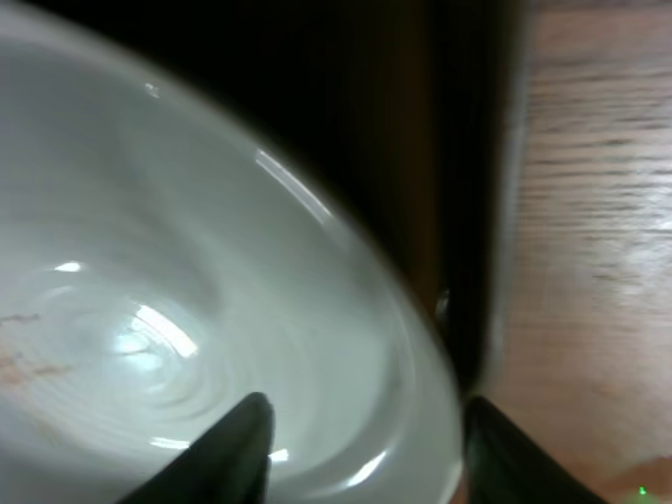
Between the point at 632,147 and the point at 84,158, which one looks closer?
the point at 632,147

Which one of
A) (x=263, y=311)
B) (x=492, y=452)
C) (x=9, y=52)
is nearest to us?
(x=492, y=452)

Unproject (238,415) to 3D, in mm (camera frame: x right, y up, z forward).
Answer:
(-17, -29, 82)

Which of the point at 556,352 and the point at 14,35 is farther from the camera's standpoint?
the point at 556,352

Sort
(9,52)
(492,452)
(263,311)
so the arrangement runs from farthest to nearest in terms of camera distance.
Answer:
1. (263,311)
2. (9,52)
3. (492,452)

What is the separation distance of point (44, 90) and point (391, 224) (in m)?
0.079

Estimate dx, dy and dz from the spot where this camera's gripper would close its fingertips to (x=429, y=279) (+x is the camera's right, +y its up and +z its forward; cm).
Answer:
(1.8, 2.8, 1.9)

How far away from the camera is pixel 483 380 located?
0.450 feet

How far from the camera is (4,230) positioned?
124 millimetres

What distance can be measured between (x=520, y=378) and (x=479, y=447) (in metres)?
0.063

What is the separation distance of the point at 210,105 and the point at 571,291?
9.2 centimetres

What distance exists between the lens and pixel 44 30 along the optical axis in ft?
0.293

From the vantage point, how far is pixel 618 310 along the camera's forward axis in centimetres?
10.7

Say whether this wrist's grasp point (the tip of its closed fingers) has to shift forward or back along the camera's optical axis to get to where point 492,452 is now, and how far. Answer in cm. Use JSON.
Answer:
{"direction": "back", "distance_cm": 2.4}

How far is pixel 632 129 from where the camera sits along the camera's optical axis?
0.251ft

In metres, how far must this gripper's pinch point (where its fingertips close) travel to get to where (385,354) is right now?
0.027

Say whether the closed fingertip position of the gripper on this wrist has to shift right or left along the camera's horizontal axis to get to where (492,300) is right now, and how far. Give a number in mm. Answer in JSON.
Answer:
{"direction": "right", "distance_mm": 34}

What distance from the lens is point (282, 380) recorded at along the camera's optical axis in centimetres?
13.1

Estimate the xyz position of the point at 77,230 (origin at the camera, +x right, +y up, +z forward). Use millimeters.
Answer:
(-66, 6, 120)

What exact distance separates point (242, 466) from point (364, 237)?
5.4 centimetres

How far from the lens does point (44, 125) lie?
0.104 meters

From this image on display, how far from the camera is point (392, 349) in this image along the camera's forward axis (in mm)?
118

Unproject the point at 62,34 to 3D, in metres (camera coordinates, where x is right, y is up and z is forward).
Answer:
(-0.052, 0.042, 0.089)

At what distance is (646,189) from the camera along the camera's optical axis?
8.4cm

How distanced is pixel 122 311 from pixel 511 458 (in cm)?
11.0

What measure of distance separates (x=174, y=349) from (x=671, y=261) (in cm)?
13.0
